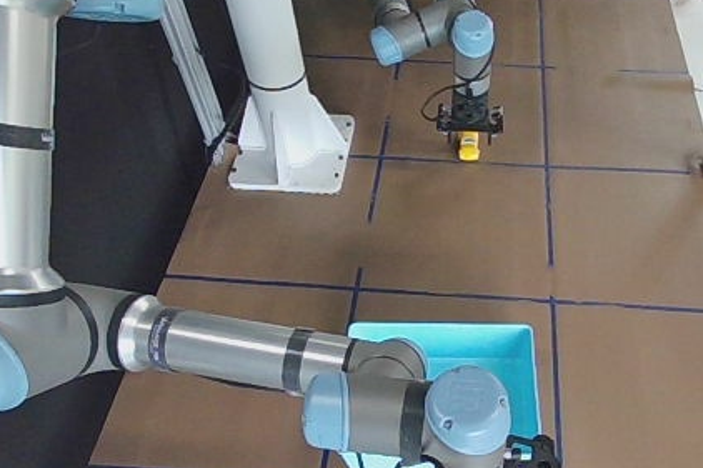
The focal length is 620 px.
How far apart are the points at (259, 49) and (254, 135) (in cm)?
27.9
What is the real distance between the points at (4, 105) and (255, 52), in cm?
73.3
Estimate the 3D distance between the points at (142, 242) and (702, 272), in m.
1.212
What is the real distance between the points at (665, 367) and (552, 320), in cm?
22.7
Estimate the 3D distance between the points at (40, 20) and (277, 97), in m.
0.761
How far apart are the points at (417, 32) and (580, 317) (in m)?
0.654
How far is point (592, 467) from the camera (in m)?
1.038
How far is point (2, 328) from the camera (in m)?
0.579
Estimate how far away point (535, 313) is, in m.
1.222
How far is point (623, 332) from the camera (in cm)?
119.7
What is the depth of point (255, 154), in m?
1.460
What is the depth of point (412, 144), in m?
1.511
